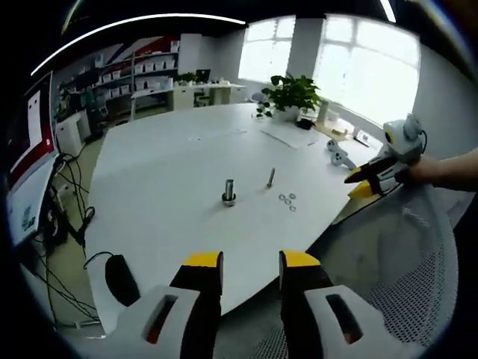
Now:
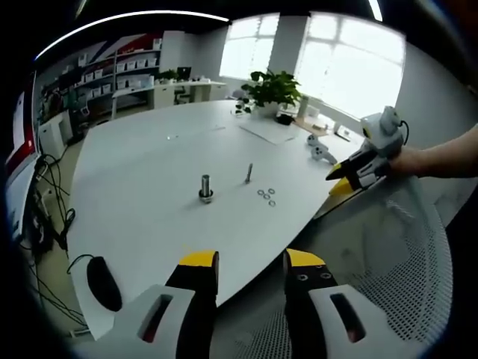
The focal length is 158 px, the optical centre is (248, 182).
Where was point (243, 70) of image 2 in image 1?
[262, 73]
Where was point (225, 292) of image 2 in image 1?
[242, 294]
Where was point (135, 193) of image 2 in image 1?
[157, 194]
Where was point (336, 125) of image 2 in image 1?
[355, 130]
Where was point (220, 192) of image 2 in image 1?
[243, 196]
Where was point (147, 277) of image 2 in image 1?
[166, 276]
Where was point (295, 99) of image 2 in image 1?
[315, 103]
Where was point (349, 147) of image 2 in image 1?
[367, 153]
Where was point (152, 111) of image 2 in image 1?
[172, 113]
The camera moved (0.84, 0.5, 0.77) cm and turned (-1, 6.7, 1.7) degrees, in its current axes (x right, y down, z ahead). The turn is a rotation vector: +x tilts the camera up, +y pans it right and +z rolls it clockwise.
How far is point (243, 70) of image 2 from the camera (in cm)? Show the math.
In image 1: (262, 73)
Lens distortion: too large to triangulate
Depth by eye ≈ 309.8 cm
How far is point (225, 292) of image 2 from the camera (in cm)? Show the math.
In image 1: (242, 294)
Lens distortion: too large to triangulate
Depth by eye ≈ 21.7 cm
